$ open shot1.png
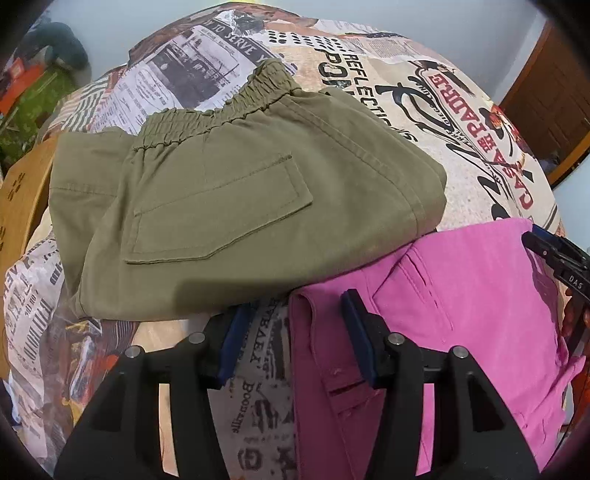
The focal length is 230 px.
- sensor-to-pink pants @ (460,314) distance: 105 millimeters
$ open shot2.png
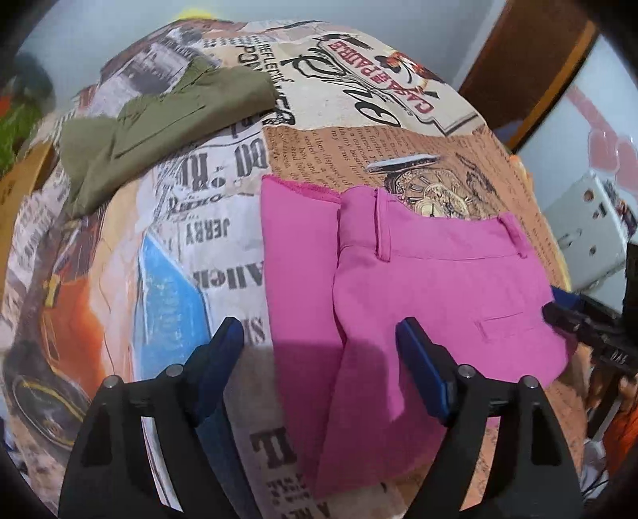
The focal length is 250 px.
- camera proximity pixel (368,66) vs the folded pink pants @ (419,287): the folded pink pants @ (419,287)
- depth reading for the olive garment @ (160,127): 195 millimeters
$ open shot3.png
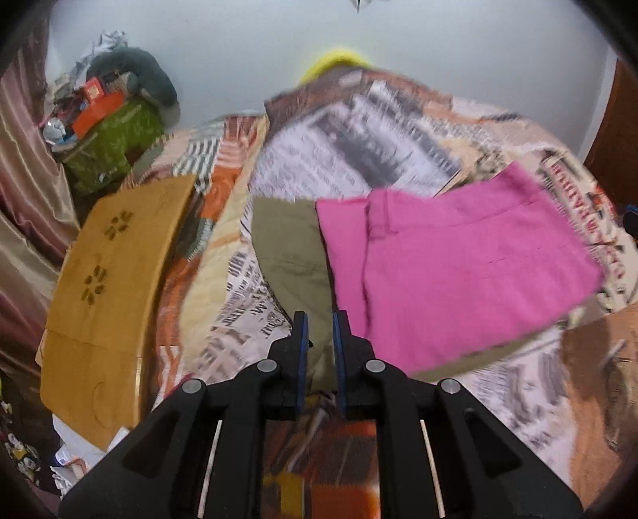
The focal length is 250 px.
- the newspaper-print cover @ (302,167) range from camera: 320 millimeters
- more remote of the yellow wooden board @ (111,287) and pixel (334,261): the yellow wooden board @ (111,287)
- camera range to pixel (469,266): 161 millimeters
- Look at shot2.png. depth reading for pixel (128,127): 214 millimeters
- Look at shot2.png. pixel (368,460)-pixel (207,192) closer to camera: pixel (368,460)
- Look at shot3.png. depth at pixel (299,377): 74 millimeters
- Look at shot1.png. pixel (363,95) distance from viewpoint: 245 millimeters
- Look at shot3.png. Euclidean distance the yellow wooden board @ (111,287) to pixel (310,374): 340 millimeters
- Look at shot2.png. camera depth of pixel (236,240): 149 millimeters
